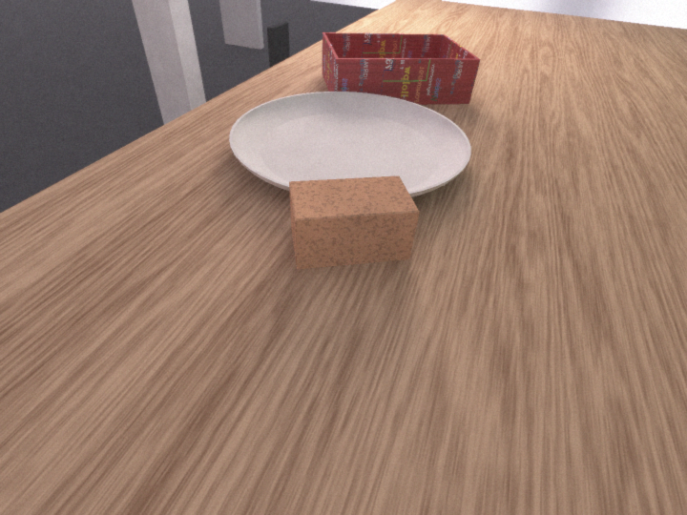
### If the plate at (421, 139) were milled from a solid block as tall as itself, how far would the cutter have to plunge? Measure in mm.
14

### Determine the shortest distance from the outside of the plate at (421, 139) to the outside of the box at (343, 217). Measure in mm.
4

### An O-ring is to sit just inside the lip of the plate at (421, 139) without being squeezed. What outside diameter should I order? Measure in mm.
205

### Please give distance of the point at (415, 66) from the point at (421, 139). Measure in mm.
110

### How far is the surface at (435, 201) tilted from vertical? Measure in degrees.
90

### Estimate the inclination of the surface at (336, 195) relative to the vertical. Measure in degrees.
90

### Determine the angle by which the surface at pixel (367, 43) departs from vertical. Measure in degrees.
0

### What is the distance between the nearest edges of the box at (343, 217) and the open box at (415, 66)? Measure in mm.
223

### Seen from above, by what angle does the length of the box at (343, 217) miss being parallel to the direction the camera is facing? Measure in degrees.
77

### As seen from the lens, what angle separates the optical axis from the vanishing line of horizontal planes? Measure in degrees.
41

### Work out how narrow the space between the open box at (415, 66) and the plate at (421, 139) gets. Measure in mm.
9

